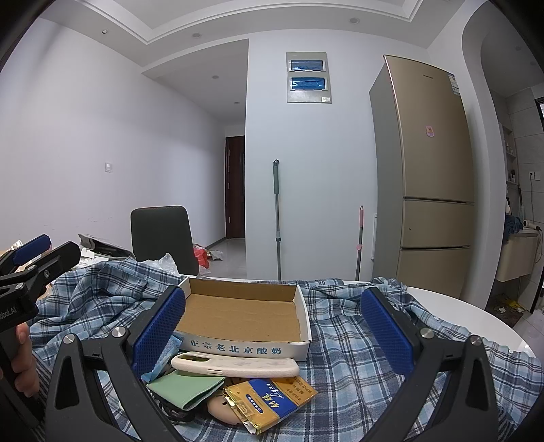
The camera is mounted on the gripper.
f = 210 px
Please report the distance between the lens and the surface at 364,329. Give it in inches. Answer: 12.0 in
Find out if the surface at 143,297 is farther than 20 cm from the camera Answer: yes
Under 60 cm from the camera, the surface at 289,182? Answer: no
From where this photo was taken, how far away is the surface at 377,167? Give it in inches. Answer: 50.0 in
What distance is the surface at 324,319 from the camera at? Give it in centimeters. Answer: 35.1 cm
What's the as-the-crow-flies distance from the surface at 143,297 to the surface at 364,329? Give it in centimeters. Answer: 43.3 cm
